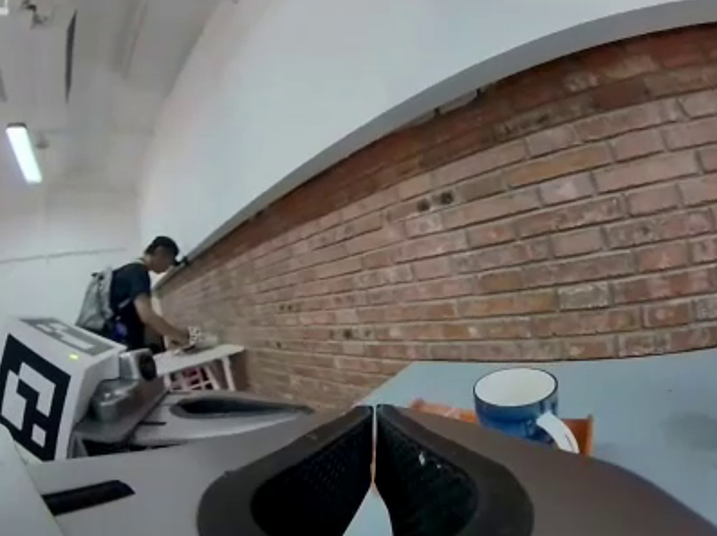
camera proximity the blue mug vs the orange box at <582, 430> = blue mug
